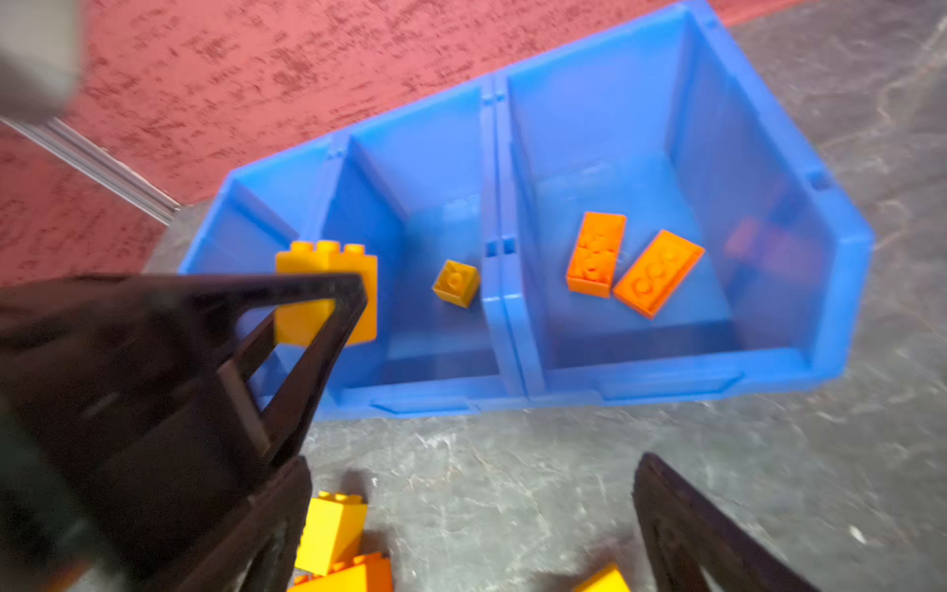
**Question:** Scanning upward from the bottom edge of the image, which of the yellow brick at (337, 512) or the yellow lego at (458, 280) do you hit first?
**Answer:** the yellow brick

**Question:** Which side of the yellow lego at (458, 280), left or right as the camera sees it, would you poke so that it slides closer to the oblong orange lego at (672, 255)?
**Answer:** left

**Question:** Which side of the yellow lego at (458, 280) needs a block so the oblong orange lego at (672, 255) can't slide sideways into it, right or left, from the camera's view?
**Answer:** right

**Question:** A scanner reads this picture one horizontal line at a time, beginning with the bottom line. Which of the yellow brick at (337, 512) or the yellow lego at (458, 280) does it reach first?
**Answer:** the yellow brick

